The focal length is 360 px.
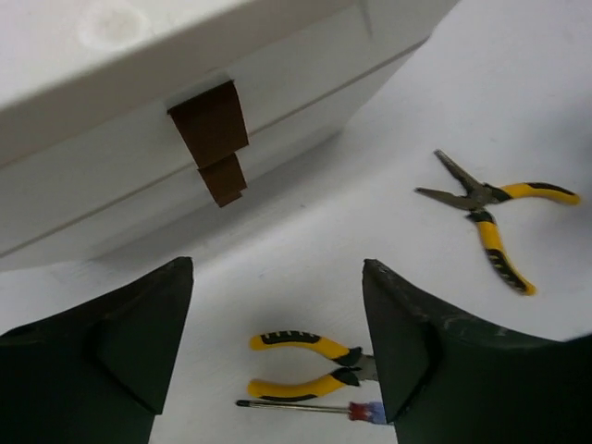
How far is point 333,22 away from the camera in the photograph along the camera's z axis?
0.101m

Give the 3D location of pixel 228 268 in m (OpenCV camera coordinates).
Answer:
(-0.052, 0.037, 0.310)

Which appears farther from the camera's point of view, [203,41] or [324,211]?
[324,211]

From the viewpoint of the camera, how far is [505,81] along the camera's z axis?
357 millimetres

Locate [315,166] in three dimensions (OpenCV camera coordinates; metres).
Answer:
(0.024, -0.052, 0.325)

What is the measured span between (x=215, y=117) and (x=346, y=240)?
0.233 meters

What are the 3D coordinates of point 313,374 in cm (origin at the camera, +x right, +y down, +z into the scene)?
(2.1, 13.0, 31.7)

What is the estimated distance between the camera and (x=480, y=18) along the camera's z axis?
35.6 cm

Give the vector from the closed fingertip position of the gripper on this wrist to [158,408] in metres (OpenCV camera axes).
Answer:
(-0.036, 0.042, -0.034)

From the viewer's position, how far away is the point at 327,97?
178mm

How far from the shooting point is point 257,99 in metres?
0.128

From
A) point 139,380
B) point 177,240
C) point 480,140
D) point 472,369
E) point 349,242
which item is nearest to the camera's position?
point 472,369

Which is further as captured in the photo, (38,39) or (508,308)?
(508,308)

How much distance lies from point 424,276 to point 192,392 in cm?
22.8

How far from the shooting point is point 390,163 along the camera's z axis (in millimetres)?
336

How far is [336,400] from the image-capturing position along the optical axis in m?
0.318

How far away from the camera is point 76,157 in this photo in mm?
97

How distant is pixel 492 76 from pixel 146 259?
368 millimetres

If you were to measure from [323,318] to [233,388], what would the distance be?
0.096 meters

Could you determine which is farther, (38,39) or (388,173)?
(388,173)

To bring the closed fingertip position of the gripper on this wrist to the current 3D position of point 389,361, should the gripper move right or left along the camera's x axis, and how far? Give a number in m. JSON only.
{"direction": "right", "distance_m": 0.036}

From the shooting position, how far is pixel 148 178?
0.493 feet

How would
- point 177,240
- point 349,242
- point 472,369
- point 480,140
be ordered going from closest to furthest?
point 472,369 < point 177,240 < point 349,242 < point 480,140

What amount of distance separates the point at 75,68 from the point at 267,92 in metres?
0.071

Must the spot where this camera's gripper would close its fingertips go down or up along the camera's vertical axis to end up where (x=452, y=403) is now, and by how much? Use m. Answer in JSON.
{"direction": "down", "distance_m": 0.016}

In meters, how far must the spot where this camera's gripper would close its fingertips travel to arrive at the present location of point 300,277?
0.172

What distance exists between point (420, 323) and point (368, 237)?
250 millimetres
